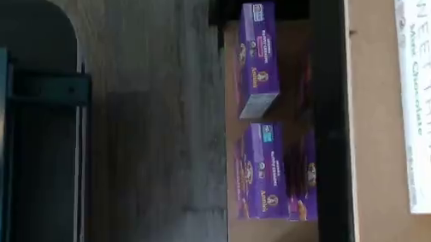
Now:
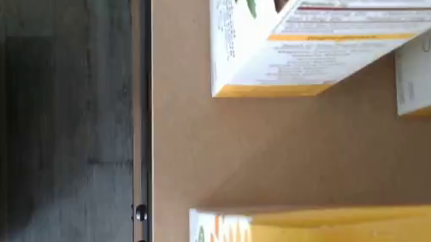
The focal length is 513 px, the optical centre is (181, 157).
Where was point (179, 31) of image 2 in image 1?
[378, 155]
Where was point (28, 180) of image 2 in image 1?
[127, 227]
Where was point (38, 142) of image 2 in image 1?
[135, 190]
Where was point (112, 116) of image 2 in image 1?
[204, 165]
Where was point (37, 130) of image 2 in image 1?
[135, 179]
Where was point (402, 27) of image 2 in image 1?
out of view
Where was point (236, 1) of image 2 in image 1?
out of view
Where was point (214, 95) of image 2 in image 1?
[414, 213]
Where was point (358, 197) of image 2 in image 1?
out of view
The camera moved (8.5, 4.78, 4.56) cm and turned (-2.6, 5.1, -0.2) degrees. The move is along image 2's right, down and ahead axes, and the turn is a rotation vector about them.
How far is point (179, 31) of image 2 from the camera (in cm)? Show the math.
In image 1: (378, 155)
Lens distortion: small
With the camera's turn undone = (378, 155) rotated by (2.6, -5.1, 0.2) degrees = (327, 133)
Parallax in x = 327 - 179 = 148 px
Pixels from centre = 327 - 181 = 146 px
Depth = (focal length * move right - pixels from centre * move ahead) / parallax = (513 * 8.5 - 146 * 4.56) / 148 = (4360.5 - 665.76) / 148 = 3694.74 / 148 = 25.0 cm
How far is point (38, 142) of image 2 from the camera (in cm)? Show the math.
In image 1: (135, 190)
Lens distortion: small
With the camera's turn undone = (135, 190) rotated by (2.6, -5.1, 0.2) degrees = (89, 167)
Parallax in x = 89 - 38 = 51 px
Pixels from centre = 89 - 181 = -92 px
Depth = (focal length * move right - pixels from centre * move ahead) / parallax = (513 * 8.5 - (-92) * 4.56) / 51 = (4360.5 - (-419.52)) / 51 = 4780.02 / 51 = 93.7 cm
